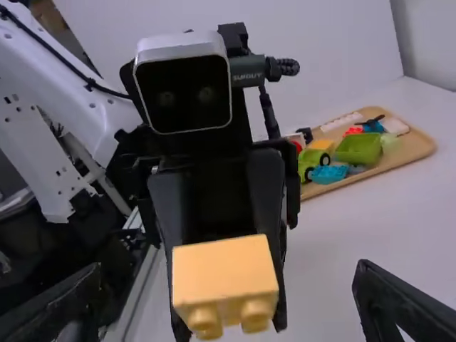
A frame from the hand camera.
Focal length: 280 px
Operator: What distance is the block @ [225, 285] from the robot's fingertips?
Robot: Estimated at 0.9 centimetres.
